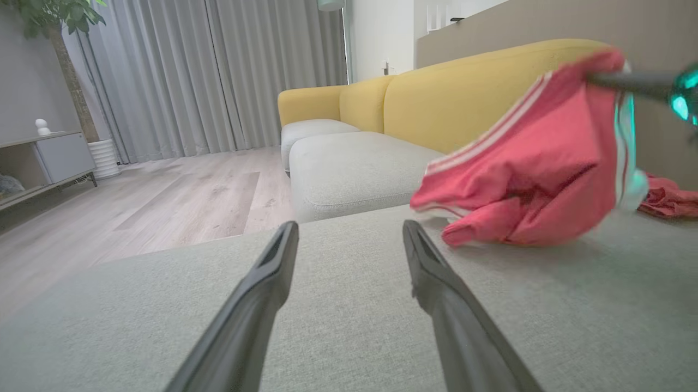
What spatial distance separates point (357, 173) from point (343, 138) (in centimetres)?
60.1

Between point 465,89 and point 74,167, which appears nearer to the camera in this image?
point 465,89

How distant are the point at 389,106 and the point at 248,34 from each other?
2.484m

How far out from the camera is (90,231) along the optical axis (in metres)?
1.396

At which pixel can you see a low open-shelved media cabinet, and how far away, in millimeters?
(55,160), 1848 millimeters

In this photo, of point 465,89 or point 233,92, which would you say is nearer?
point 465,89

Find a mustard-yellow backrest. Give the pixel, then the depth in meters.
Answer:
(469, 93), 0.866 meters

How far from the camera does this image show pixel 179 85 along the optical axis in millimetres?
3051

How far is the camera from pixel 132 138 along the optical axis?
3.112m

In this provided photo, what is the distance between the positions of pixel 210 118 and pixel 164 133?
575 millimetres

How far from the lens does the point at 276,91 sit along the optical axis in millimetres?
3310

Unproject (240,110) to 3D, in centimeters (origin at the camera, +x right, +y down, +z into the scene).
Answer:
(-135.3, -120.7, 329.8)

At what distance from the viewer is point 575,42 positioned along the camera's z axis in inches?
24.56

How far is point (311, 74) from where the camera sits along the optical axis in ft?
10.947

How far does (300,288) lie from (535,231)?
249mm

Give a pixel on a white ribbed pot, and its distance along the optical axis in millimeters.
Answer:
(104, 158), 2465 millimeters

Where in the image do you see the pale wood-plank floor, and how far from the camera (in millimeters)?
(180,196), 1834 millimeters

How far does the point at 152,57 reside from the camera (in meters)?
2.887

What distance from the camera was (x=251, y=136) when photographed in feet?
11.251

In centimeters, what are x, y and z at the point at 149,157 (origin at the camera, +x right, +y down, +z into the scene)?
(-247.1, -62.3, 322.9)
